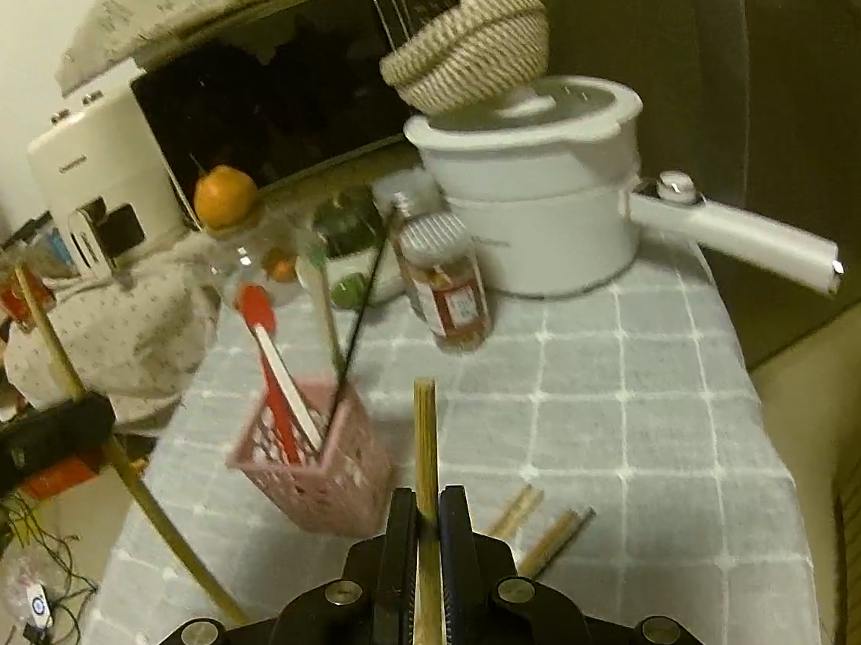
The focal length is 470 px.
Check the length of the spice bottle near (437, 247). -> approximately 12.5 cm
how wide would u say the spice bottle near (437, 247) is -> approximately 5.7 cm
